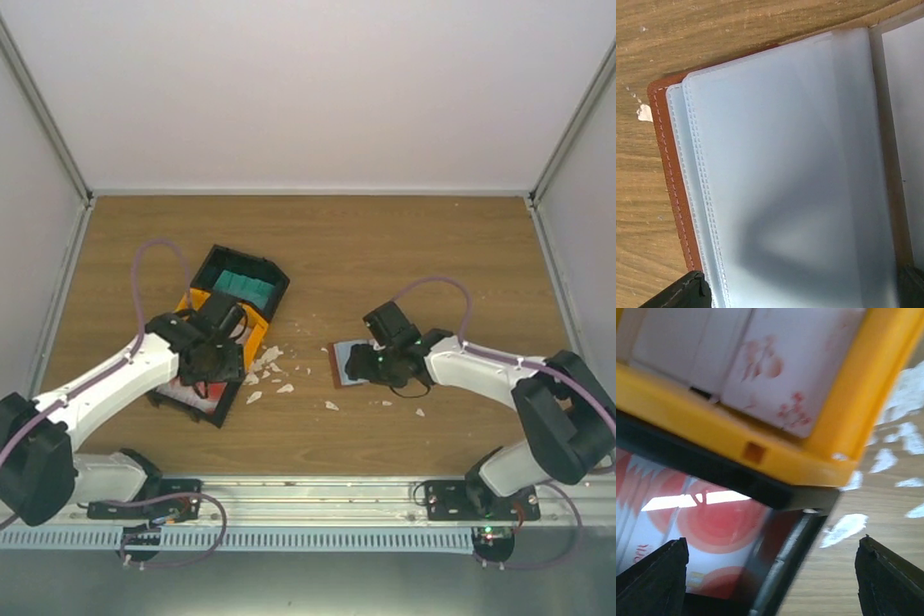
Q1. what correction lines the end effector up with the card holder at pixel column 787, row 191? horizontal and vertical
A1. left 0.5 centimetres and up 2.7 centimetres

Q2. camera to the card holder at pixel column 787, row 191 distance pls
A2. ~9.7 centimetres

